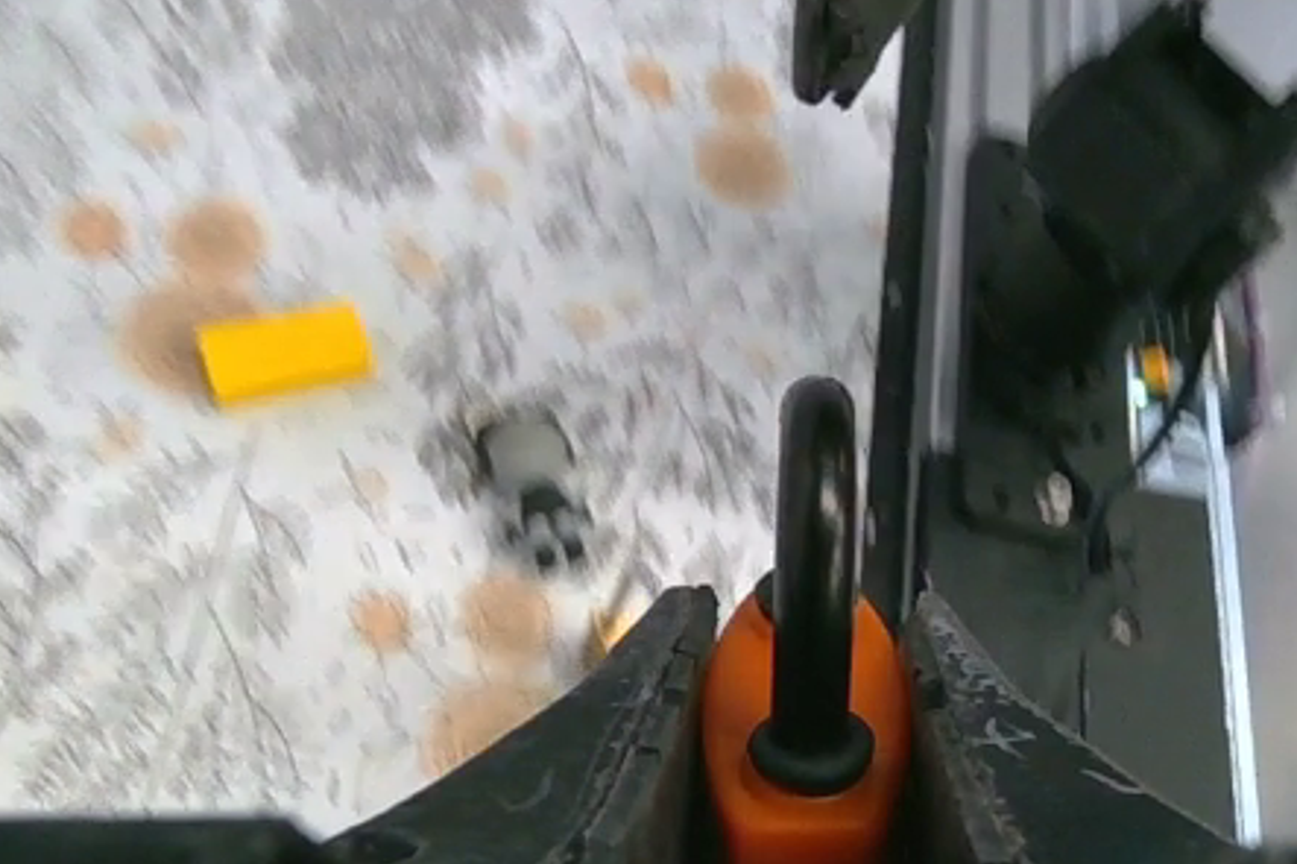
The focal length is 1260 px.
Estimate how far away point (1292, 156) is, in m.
0.390
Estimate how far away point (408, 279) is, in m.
0.451
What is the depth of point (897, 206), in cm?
53.8
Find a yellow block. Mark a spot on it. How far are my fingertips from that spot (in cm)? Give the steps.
Where the fingertips would meet: pixel (804, 620), depth ≈ 14.9 cm
Yellow block: pixel (285, 352), depth ≈ 41.0 cm
Ahead = object depth − fingertip depth = 41.0 − 14.9 = 26.1 cm
Right of the fingertips ≈ -17.3 cm
Down from the fingertips ≈ -5.4 cm
Total distance = √(ahead² + right² + down²) = √(26.1² + (-17.3)² + (-5.4)²) = 31.8 cm
